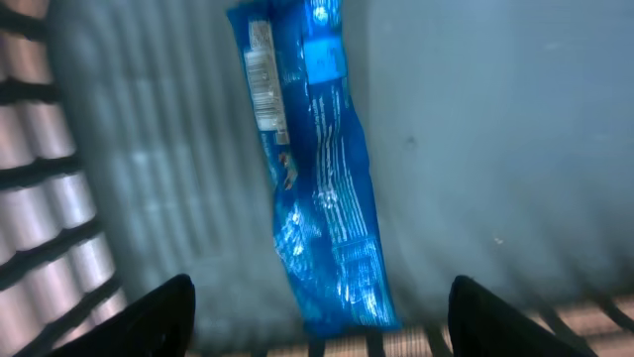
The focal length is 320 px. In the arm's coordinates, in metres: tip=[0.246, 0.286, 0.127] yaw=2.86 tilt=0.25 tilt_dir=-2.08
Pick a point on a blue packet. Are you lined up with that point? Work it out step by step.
Blue packet: at (322, 188)
Spot straight below the gripper: (308, 211)
Gap right in the picture ~ 0.007 m
Gap up in the picture ~ 0.012 m
Picture right, in the arm's axes = (cos(yaw), sin(yaw)) = (cos(2.86), sin(2.86)) = (-0.961, 0.278)
Picture up, in the arm's axes = (-sin(yaw), cos(yaw)) = (-0.278, -0.961)
Move = gap right * picture right + gap up * picture up = 0.007 * (-0.961, 0.278) + 0.012 * (-0.278, -0.961) = (-0.010, -0.010) m
New position = tip + move = (0.246, 0.286) + (-0.010, -0.010) = (0.236, 0.276) m
Distance to move = sqrt((-0.010)**2 + (-0.010)**2) = 0.014 m
Lined up (within 0.02 m)? 0.014 < 0.02, so yes
